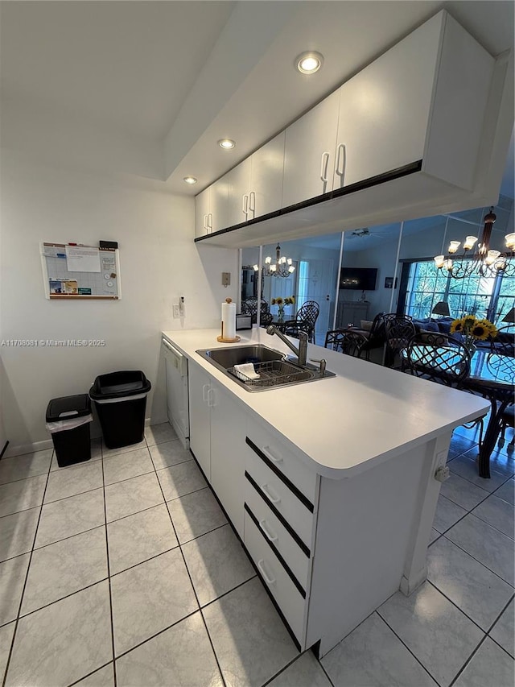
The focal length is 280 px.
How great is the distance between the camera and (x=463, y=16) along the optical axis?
83cm

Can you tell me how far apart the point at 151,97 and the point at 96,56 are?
334 mm

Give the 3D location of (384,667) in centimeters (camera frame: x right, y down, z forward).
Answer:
(47, 121, 105)

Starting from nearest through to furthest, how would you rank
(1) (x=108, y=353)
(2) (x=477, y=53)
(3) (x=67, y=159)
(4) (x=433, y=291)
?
(2) (x=477, y=53), (3) (x=67, y=159), (1) (x=108, y=353), (4) (x=433, y=291)

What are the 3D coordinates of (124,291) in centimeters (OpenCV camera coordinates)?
(-114, -44, 242)

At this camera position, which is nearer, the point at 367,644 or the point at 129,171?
the point at 367,644

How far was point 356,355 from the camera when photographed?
10.5 feet

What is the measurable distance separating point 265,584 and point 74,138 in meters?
2.93

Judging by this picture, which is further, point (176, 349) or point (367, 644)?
point (176, 349)

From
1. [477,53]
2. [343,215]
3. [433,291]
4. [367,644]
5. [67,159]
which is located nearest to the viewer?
[477,53]

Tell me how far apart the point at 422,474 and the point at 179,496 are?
1464 mm

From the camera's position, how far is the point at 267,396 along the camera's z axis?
1229mm

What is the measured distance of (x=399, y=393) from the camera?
1329mm

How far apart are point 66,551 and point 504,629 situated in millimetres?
2058

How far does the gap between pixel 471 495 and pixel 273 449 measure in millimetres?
1777

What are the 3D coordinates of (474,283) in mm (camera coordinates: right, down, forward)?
(3968, -1090, 5152)

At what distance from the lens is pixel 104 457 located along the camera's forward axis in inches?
89.0

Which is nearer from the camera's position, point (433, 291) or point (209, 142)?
point (209, 142)

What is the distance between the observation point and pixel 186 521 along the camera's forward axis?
5.49ft

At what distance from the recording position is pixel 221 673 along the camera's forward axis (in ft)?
3.37

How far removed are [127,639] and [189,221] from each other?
2722mm

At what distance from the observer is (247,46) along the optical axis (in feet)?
3.51

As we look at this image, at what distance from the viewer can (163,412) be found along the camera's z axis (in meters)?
2.80
